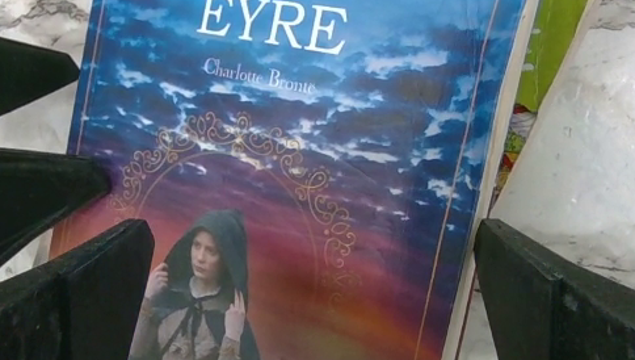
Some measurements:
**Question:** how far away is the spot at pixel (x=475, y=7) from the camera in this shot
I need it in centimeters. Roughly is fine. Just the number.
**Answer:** 14

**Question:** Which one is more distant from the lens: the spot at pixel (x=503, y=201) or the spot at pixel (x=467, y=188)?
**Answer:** spot at pixel (x=503, y=201)

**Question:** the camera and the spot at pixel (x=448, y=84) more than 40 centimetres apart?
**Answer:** no

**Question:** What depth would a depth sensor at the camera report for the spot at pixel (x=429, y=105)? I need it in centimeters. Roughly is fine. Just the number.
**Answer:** 15

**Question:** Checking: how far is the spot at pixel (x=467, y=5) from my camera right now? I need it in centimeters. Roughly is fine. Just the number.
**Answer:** 14

